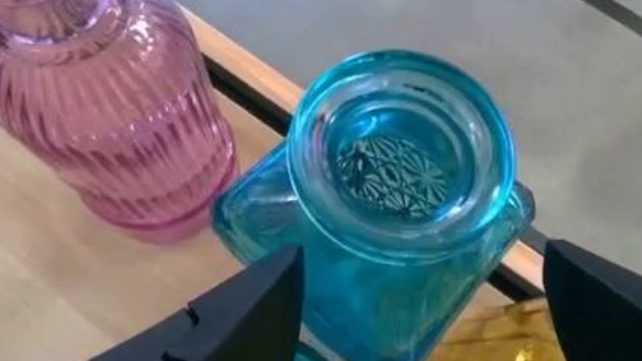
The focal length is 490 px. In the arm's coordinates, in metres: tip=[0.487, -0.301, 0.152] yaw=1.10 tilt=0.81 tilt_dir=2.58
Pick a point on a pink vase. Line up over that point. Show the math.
Pink vase: at (85, 56)
Going straight down, the gripper lands at: (426, 262)
Error right in the picture ≈ -0.086 m
Error up in the picture ≈ 0.053 m
Picture right, in the arm's axes = (cos(yaw), sin(yaw)) = (cos(1.10), sin(1.10)) = (0.454, 0.891)
Picture up, in the arm's axes = (-sin(yaw), cos(yaw)) = (-0.891, 0.454)
Move = error right × picture right + error up × picture up = -0.086 × (0.454, 0.891) + 0.053 × (-0.891, 0.454) = (-0.086, -0.053) m
New position = tip + move = (0.487, -0.301) + (-0.086, -0.053) = (0.401, -0.354) m
Length of the move = √((-0.086)² + (-0.053)²) = 0.101 m
Already lined up (within 0.02 m)? 0.101 ≥ 0.02, so no
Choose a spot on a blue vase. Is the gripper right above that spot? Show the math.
Blue vase: at (385, 188)
Going straight down, the gripper lands at: (426, 262)
Error right in the picture ≈ -0.011 m
Error up in the picture ≈ 0.012 m
Picture right, in the arm's axes = (cos(yaw), sin(yaw)) = (cos(1.10), sin(1.10)) = (0.454, 0.891)
Picture up, in the arm's axes = (-sin(yaw), cos(yaw)) = (-0.891, 0.454)
Move = error right × picture right + error up × picture up = -0.011 × (0.454, 0.891) + 0.012 × (-0.891, 0.454) = (-0.016, -0.004) m
New position = tip + move = (0.487, -0.301) + (-0.016, -0.004) = (0.471, -0.305) m
Length of the move = √((-0.016)² + (-0.004)²) = 0.016 m
Lined up (within 0.02 m)? 0.016 < 0.02, so yes
